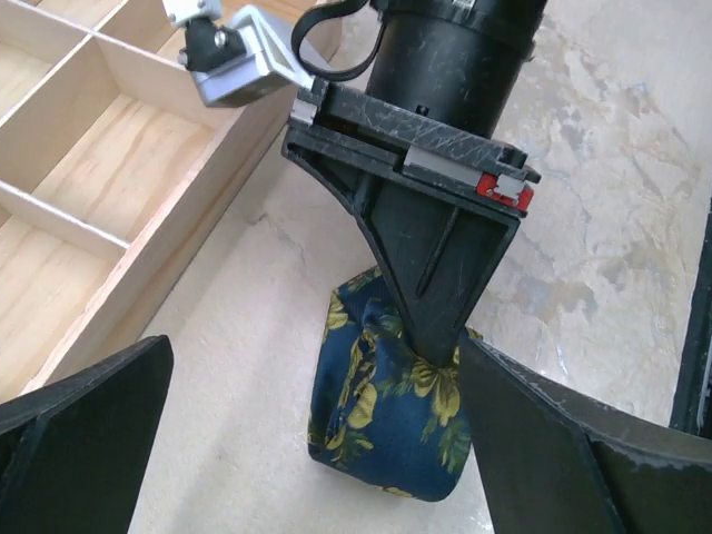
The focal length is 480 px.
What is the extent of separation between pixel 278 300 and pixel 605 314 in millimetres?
189

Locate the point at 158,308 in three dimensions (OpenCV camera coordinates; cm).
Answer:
(-11.2, 2.4, 26.6)

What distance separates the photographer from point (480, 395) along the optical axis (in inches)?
5.00

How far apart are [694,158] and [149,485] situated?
394 millimetres

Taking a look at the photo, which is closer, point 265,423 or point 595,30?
point 265,423

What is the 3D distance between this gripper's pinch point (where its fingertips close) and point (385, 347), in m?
0.069

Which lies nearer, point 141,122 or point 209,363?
point 209,363

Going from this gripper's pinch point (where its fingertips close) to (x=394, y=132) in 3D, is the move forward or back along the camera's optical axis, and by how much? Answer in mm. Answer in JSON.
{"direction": "forward", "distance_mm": 27}

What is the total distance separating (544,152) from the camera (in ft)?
1.078

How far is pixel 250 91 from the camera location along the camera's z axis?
0.211 m

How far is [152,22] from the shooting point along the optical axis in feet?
1.069

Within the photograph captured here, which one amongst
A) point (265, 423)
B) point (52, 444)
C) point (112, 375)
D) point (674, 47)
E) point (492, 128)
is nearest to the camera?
point (52, 444)

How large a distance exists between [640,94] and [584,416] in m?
0.352

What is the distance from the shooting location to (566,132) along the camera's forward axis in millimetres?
337

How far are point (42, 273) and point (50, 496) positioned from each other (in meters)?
0.226

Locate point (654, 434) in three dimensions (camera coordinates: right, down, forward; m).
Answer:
(0.048, 0.027, 0.079)

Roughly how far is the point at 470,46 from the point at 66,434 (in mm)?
171

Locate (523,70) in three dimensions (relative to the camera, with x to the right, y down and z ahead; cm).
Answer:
(12.3, -14.5, 35.9)

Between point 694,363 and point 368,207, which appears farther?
point 694,363

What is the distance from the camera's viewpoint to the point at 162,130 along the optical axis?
31.1 cm

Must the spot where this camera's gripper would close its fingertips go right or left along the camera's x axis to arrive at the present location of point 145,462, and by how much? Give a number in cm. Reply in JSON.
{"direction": "left", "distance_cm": 4.4}

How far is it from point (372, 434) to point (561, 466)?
0.126 metres

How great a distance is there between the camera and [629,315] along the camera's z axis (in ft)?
0.931

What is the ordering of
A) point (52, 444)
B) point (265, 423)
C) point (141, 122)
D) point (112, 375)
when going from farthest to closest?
point (141, 122), point (265, 423), point (112, 375), point (52, 444)

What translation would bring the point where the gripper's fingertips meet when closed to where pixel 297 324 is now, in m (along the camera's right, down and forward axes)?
(-0.020, 0.007, 0.120)

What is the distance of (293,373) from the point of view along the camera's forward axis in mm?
256

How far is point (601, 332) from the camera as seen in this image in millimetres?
278
